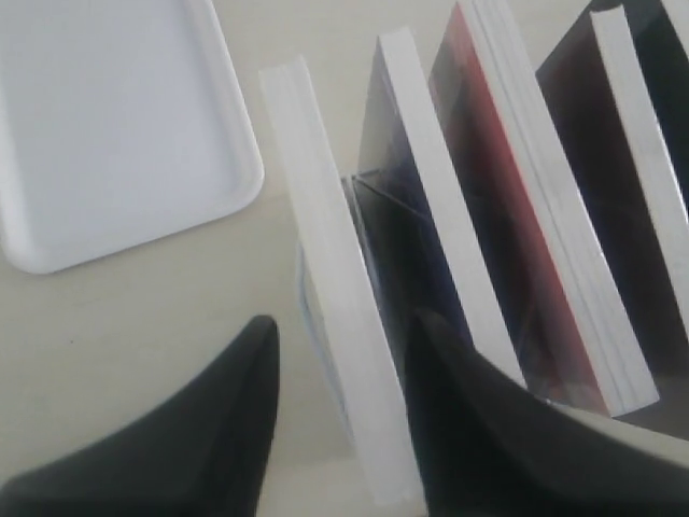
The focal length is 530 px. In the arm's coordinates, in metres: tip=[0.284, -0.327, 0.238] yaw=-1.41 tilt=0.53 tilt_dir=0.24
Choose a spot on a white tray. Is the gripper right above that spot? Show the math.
White tray: pixel (130, 150)
Spot straight below the gripper: (354, 362)
Offset right in the picture ≈ -0.176 m
Offset up in the picture ≈ 0.142 m
Picture right, in the arm's axes = (cos(yaw), sin(yaw)) = (cos(-1.41), sin(-1.41)) = (0.160, -0.987)
Picture up, in the arm's axes = (-sin(yaw), cos(yaw)) = (0.987, 0.160)
Move = offset right × picture right + offset up × picture up = -0.176 × (0.160, -0.987) + 0.142 × (0.987, 0.160) = (0.112, 0.196) m
Target = tip + move = (0.284, -0.327) + (0.112, 0.196) = (0.396, -0.131) m
Distance to move = √(0.112² + 0.196²) = 0.226 m
Lined up (within 0.02 m)? 0.226 ≥ 0.02, so no
